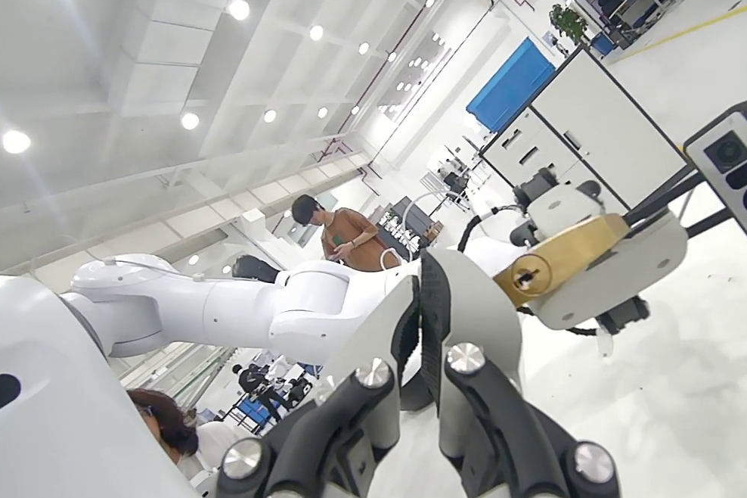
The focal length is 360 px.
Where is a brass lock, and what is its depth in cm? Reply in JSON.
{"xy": [560, 256], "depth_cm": 12.0}
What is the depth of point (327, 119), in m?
6.137
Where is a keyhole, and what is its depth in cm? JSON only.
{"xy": [522, 280], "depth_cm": 12.9}
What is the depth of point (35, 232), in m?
3.285
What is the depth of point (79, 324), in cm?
37.2
